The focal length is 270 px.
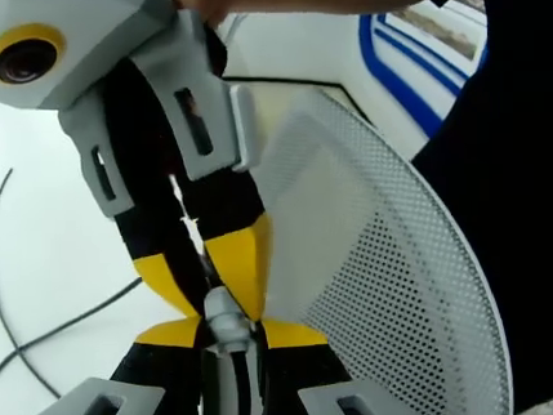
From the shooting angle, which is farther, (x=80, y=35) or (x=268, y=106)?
(x=268, y=106)

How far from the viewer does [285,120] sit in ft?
0.79

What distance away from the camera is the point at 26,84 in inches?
2.25

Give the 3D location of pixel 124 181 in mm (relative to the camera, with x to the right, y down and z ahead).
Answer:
(-64, -11, 103)

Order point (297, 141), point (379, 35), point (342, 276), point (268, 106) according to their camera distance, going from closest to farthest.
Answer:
point (342, 276), point (297, 141), point (379, 35), point (268, 106)

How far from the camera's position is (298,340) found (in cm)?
9.0

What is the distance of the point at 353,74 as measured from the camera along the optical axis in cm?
212.4

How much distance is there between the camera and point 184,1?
0.292ft

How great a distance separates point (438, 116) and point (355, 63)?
106.4 cm

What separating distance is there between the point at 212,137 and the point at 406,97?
72.37 inches

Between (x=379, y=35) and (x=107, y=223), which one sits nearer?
(x=107, y=223)

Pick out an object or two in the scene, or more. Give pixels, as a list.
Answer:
- cable gland (224, 317)

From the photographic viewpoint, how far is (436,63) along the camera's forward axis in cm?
121.2

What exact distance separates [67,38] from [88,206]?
1.228 ft

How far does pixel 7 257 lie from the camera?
0.26 m

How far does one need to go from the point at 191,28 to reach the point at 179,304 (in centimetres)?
11.7

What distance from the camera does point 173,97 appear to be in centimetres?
8.8

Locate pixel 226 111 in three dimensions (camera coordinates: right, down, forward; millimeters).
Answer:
(-16, -32, 87)
